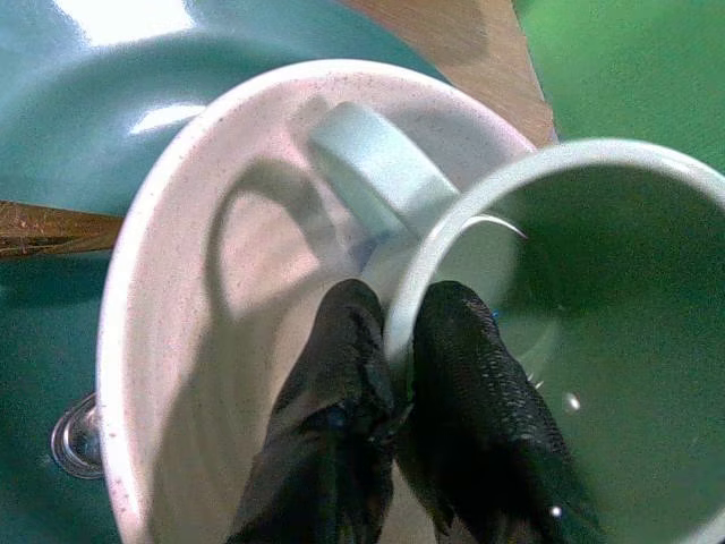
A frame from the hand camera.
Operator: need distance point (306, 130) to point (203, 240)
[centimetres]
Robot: approximately 3 cm
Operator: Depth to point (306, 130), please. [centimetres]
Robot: approximately 10 cm
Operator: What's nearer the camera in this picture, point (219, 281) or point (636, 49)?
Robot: point (219, 281)
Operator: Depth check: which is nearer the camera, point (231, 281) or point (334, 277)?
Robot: point (231, 281)
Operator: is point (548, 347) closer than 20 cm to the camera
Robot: yep
